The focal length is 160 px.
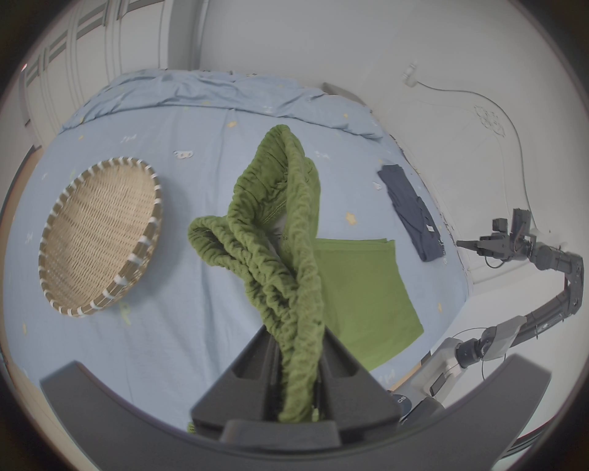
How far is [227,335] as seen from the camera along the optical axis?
0.208 m

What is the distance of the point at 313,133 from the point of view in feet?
1.758

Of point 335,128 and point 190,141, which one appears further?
point 335,128

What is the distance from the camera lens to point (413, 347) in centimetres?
29.7

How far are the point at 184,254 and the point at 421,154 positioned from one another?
123.8cm

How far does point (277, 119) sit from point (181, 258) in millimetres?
565

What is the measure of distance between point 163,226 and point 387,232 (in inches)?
21.59

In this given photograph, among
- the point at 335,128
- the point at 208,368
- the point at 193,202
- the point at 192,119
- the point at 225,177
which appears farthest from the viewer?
the point at 335,128

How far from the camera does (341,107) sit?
0.627m

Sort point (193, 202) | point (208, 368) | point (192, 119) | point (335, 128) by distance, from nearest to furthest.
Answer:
point (208, 368) < point (193, 202) < point (192, 119) < point (335, 128)

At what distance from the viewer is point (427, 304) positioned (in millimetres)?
374

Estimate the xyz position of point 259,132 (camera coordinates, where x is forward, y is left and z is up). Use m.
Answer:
(0.435, 0.110, 0.320)

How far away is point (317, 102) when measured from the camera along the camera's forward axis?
1.921 ft

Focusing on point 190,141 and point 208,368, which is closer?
point 208,368

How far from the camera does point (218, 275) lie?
241 millimetres

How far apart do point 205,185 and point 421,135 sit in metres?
1.201

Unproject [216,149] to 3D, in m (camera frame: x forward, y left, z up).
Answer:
(0.351, 0.200, 0.220)

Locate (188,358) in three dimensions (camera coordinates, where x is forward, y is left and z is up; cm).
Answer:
(17.2, 15.9, -18.4)

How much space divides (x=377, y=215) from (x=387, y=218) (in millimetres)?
49

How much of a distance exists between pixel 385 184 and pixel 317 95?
1.770ft

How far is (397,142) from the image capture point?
894mm

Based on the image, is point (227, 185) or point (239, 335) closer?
point (239, 335)

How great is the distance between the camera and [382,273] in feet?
1.142
